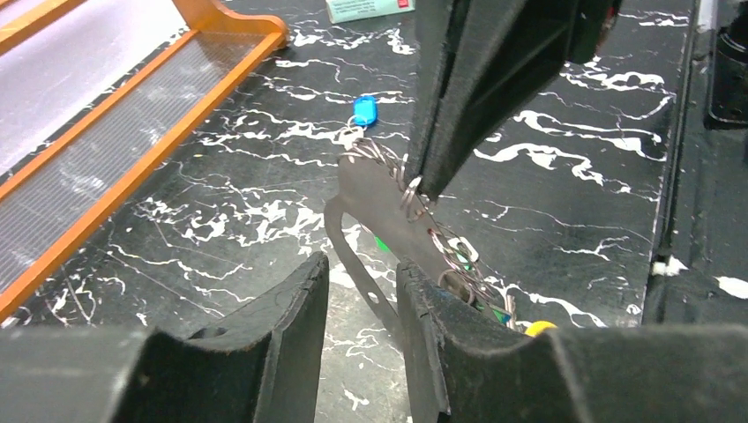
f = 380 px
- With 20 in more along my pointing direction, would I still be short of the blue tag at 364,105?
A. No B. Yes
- A.
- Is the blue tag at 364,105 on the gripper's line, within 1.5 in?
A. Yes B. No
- B.
